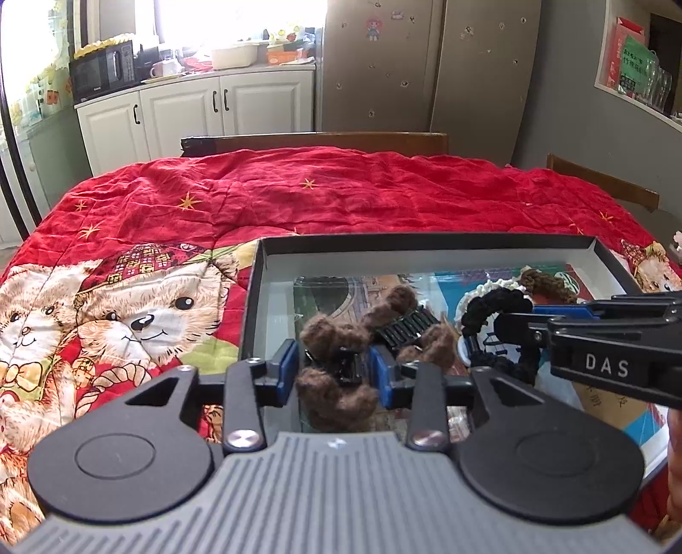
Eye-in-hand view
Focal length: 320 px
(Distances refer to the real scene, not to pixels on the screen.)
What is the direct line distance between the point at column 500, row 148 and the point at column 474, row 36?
53.7cm

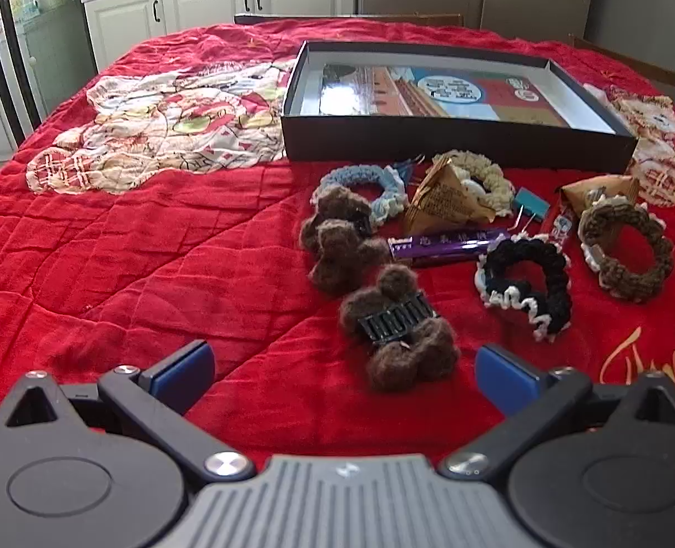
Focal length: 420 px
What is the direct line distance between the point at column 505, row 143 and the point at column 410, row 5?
128.0cm

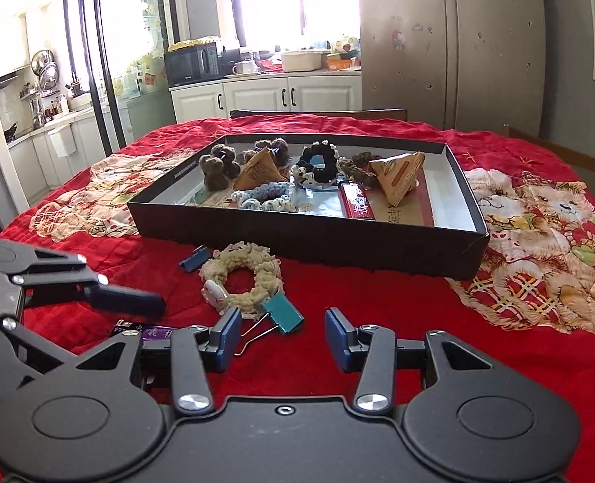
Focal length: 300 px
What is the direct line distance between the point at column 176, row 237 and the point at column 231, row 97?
182.6cm

